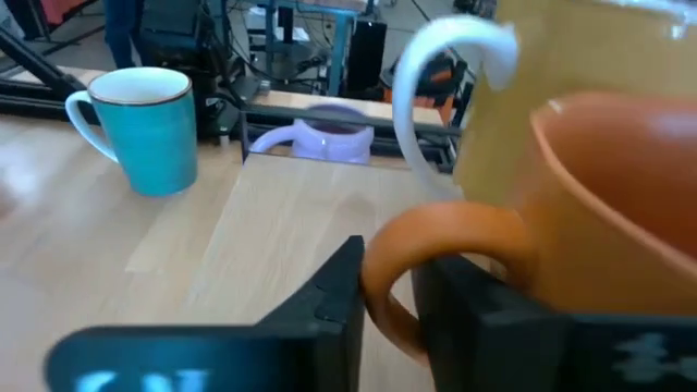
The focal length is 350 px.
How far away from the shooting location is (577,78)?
0.364ft

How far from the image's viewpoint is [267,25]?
2758mm

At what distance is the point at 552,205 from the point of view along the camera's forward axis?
6.8 centimetres

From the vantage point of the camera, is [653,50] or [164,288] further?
[164,288]

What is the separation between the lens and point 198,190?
1.367ft

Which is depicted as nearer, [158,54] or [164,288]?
[164,288]

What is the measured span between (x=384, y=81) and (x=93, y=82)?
1712mm

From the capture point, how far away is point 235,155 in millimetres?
483

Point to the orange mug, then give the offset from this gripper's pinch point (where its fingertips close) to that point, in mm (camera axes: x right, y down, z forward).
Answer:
[566,207], offset (30, -16, -44)

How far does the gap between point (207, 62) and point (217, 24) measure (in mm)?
50

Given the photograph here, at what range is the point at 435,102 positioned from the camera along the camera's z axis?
188.1 cm

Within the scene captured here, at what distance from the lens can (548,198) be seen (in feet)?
0.226

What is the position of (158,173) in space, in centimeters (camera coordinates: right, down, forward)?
(-20.6, -2.4, 38.1)

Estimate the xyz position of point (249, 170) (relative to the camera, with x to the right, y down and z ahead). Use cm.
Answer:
(-5.8, -1.5, 20.8)

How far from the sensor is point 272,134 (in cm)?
35.5

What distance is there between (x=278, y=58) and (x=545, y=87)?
9.331ft

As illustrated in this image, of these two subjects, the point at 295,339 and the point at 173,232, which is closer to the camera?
the point at 295,339

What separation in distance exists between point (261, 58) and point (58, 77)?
2396 mm
